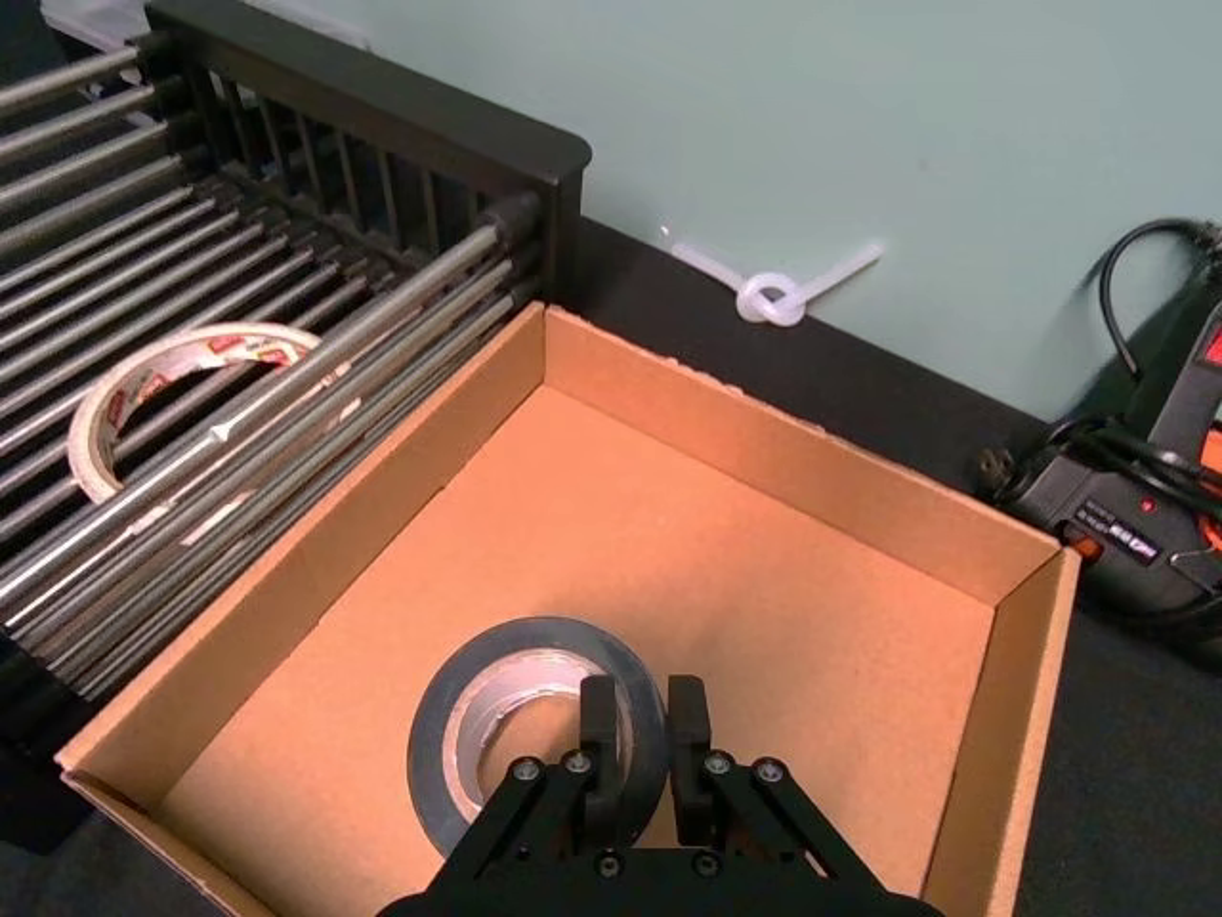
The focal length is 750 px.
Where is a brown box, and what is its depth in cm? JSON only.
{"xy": [867, 619], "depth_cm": 25.0}
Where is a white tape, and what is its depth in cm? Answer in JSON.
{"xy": [180, 354], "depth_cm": 27.7}
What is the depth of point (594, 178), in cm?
37.5
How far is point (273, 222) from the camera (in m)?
0.346
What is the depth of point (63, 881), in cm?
18.7
